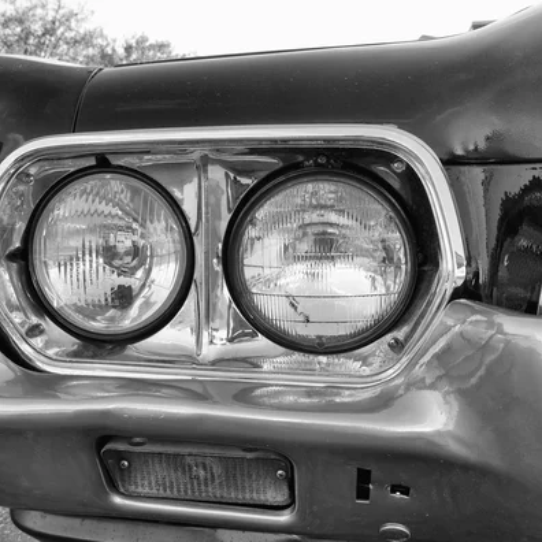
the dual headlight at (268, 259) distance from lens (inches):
30
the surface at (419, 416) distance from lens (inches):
26
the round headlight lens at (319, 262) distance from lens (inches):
29
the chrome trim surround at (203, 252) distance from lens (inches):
30
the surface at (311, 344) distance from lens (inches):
30
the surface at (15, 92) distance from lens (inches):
32
